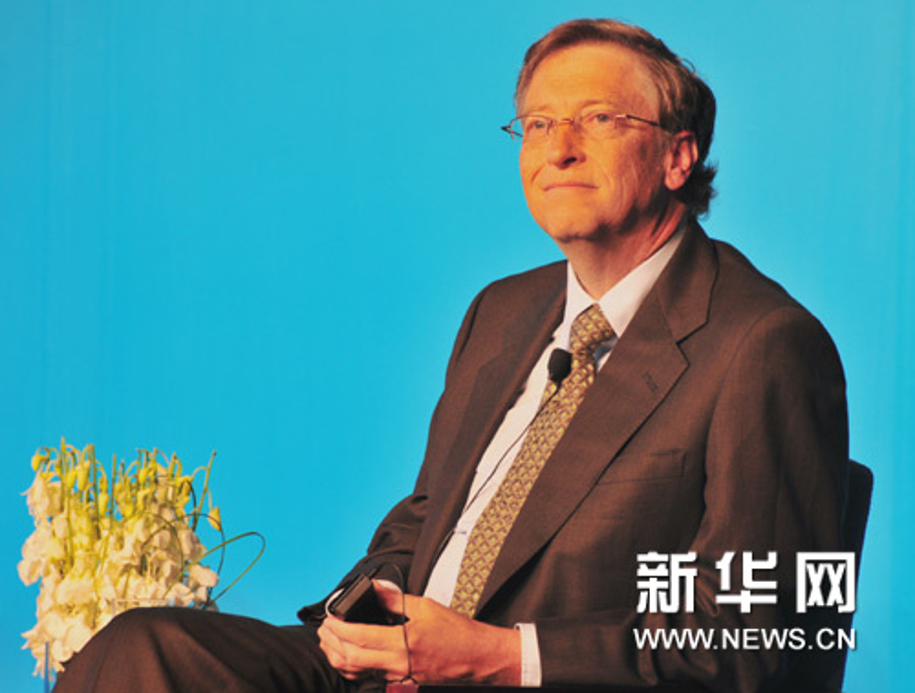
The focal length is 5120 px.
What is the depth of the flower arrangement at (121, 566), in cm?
515.0
